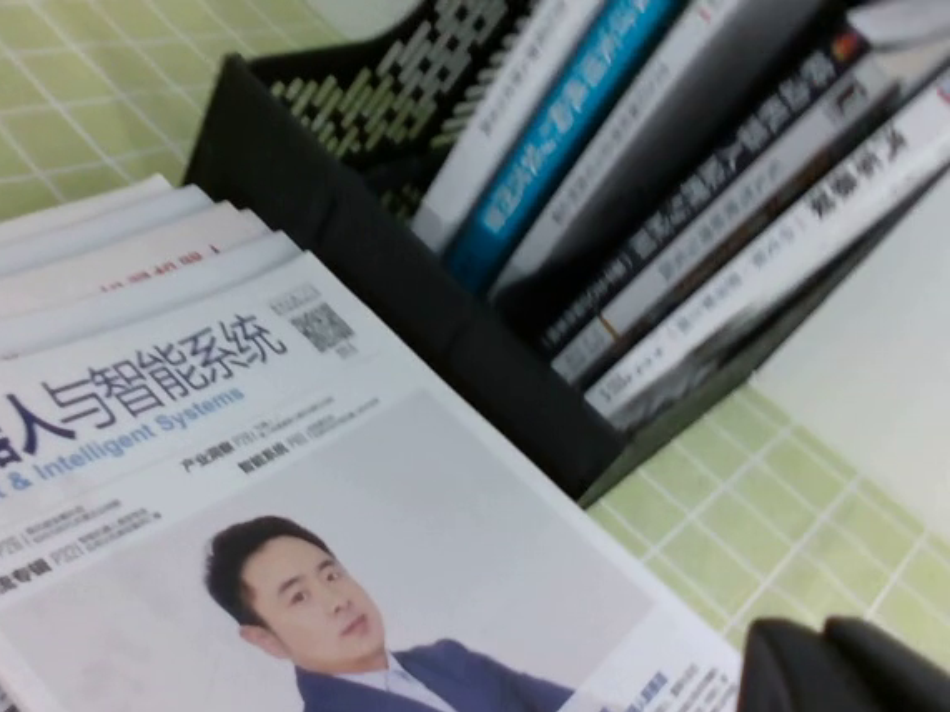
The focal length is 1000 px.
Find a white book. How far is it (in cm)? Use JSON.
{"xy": [548, 40], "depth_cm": 38.2}
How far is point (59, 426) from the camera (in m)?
0.34
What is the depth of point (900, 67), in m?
0.31
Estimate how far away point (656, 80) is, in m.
0.38
